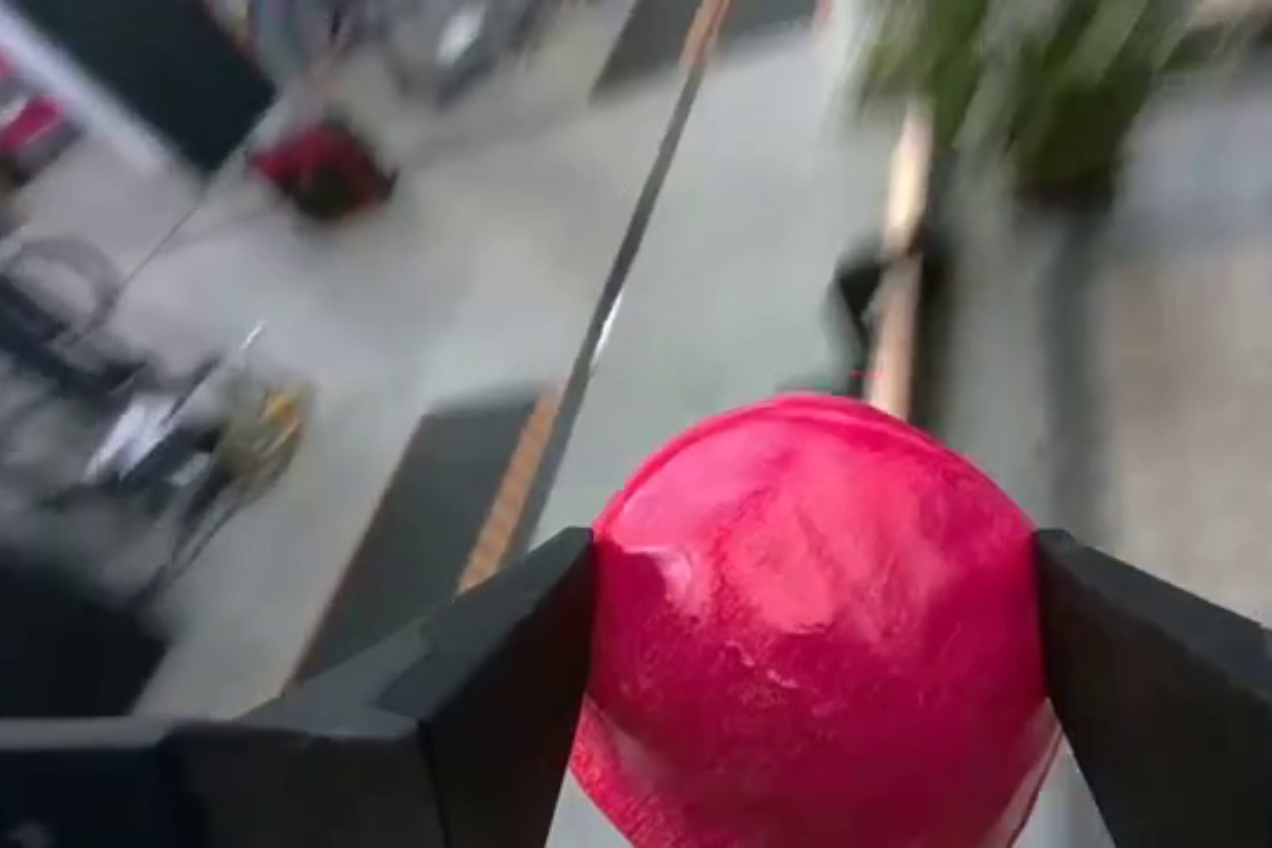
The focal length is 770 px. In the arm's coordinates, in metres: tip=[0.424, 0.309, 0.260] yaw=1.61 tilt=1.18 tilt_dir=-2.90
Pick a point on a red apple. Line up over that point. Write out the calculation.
Red apple: pixel (806, 615)
Where the gripper would land: (814, 564)
Error right in the picture ≈ 0.002 m
Error up in the picture ≈ -0.016 m
Picture right, in the arm's axes = (cos(yaw), sin(yaw)) = (cos(1.61), sin(1.61)) = (-0.039, 0.999)
Picture up, in the arm's axes = (-sin(yaw), cos(yaw)) = (-0.999, -0.039)
Move = error right · picture right + error up · picture up = 0.002 · (-0.039, 0.999) + (-0.016) · (-0.999, -0.039) = (0.016, 0.003) m
Goal = tip + move = (0.424, 0.309) + (0.016, 0.003) = (0.440, 0.312) m
Length of the move = √(0.016² + 0.003²) = 0.016 m
Lined up already (within 0.02 m)? 0.016 < 0.02, so yes
